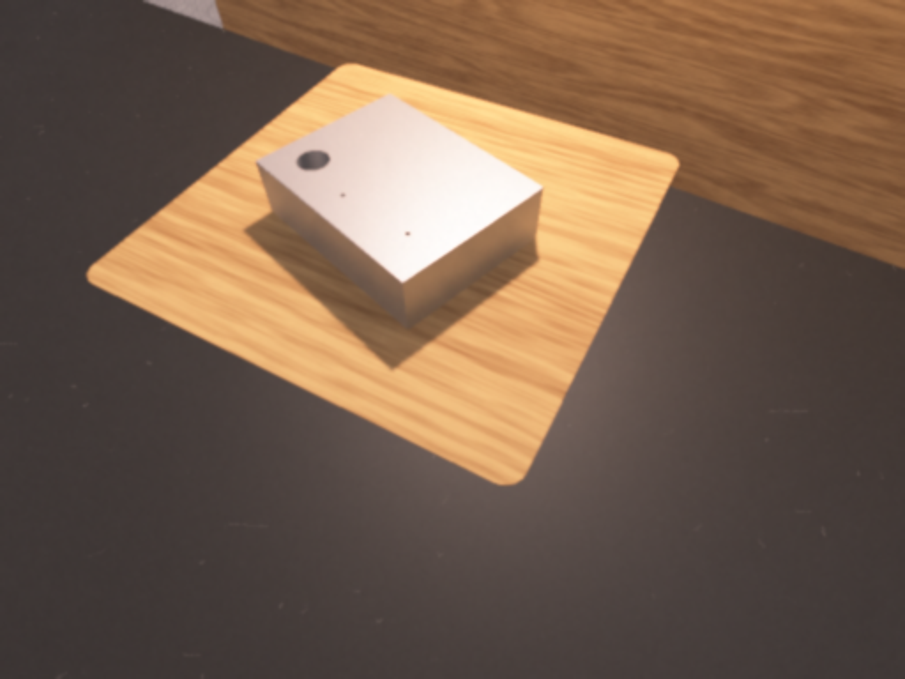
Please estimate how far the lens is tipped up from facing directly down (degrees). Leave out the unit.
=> 37
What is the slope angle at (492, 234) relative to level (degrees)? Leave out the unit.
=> 89
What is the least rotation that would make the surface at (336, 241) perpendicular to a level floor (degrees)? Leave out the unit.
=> 1
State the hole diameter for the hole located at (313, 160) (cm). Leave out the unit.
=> 3.2
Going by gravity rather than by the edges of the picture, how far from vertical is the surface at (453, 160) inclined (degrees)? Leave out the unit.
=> 90
